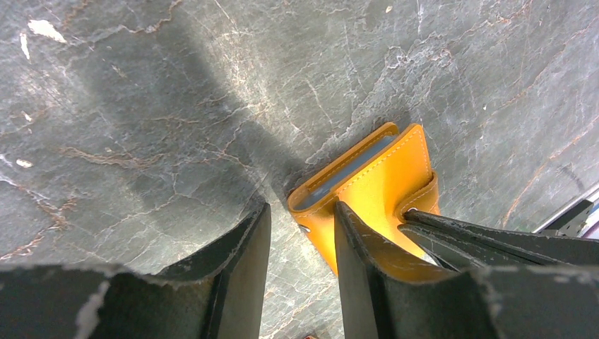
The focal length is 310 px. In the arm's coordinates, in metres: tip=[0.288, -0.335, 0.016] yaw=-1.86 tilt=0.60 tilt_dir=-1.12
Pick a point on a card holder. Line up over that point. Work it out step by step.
Card holder: at (379, 178)
Where the gripper would land: (300, 208)
Offset right in the picture ≈ 0.042 m
Offset up in the picture ≈ 0.009 m
Picture right, in the arm's axes = (cos(yaw), sin(yaw)) = (cos(-1.86), sin(-1.86)) = (-0.285, -0.958)
Picture up, in the arm's axes = (-sin(yaw), cos(yaw)) = (0.958, -0.285)
Move = offset right * picture right + offset up * picture up = 0.042 * (-0.285, -0.958) + 0.009 * (0.958, -0.285) = (-0.003, -0.043) m
New position = tip + move = (0.288, -0.335) + (-0.003, -0.043) = (0.285, -0.378) m
Distance to move = sqrt((-0.003)^2 + (-0.043)^2) = 0.043 m
Already lined up (within 0.02 m)? 0.043 >= 0.02, so no
